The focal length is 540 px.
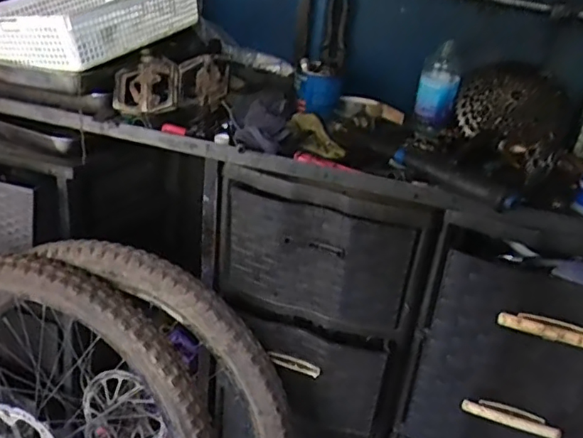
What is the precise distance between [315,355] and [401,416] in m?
0.196

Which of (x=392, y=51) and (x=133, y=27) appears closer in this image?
(x=133, y=27)

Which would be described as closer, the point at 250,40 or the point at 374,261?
the point at 374,261

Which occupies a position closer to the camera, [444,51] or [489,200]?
[489,200]

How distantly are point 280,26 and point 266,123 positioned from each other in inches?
15.86

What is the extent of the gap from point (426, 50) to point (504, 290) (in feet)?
1.866

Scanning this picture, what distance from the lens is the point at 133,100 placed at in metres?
0.889

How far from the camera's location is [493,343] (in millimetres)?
731

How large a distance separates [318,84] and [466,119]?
296 mm

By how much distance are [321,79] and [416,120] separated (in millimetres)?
231

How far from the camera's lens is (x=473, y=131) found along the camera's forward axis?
1.043 metres

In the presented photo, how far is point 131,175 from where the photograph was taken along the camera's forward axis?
1.410 m

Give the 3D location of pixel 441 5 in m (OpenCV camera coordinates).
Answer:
(0.288, -0.409, 1.037)

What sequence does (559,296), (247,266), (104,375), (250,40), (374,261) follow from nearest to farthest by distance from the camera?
(559,296) → (374,261) → (247,266) → (104,375) → (250,40)

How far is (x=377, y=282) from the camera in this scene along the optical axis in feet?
2.752

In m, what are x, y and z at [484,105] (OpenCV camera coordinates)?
(0.364, -0.214, 1.024)

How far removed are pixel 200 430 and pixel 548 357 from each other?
20.07 inches

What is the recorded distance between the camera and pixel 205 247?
93.7cm

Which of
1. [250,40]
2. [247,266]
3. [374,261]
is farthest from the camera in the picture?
[250,40]

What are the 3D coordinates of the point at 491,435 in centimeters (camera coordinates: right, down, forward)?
(31.5, 34.0, 85.3)

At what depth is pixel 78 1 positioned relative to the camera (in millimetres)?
1050

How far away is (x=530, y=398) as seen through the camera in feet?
2.488

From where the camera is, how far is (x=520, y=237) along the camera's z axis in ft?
2.471
